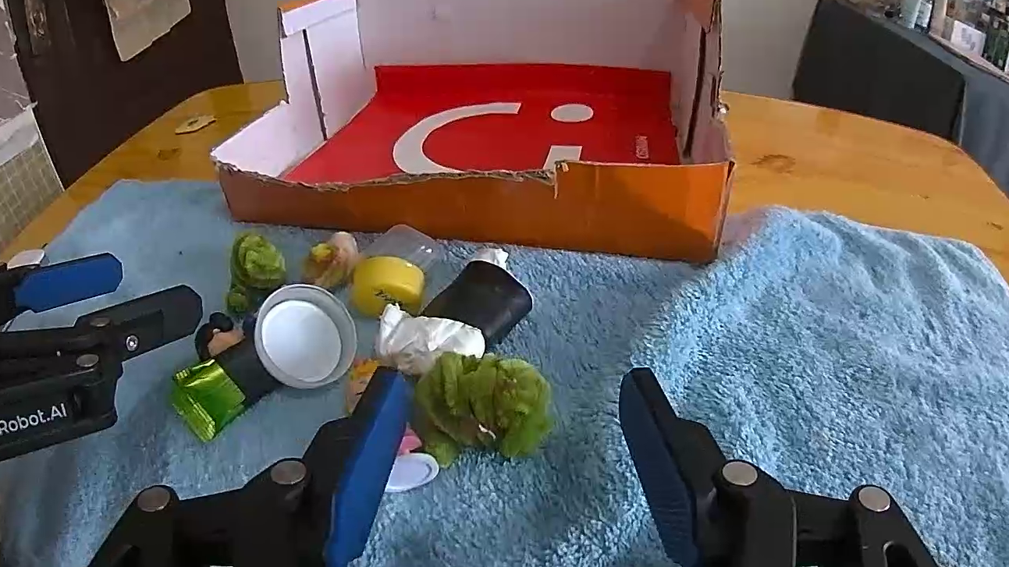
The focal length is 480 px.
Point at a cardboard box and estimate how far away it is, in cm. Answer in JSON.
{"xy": [651, 33], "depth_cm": 33.0}
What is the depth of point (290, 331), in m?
0.171
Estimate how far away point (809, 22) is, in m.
1.021
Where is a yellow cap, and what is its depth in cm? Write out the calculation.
Location: (381, 280)
Edges: (352, 286), (424, 286)
Apparent span = 424 - 352 = 72 px
Real span: about 2.9 cm
Depth = focal length * real span / apparent span = 480 * 2.9 / 72 = 19.3 cm
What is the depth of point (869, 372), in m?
0.153
